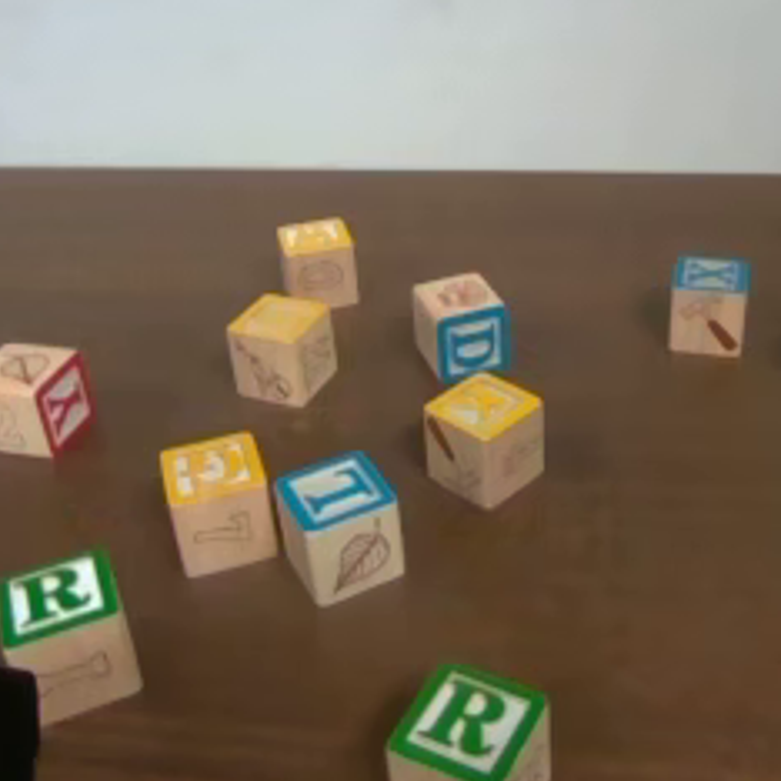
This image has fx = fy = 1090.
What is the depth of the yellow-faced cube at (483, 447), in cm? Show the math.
Physical size ≈ 4.5 cm
Opposite edges: (483, 375), (483, 505)
Size in the image = 505 − 375 = 130 px
Distance from the camera = focal length × physical size / size in the image = 1090 × 4.5 / 130 = 37.7 cm
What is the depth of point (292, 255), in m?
0.477
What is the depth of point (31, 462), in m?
0.400
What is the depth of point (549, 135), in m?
0.622
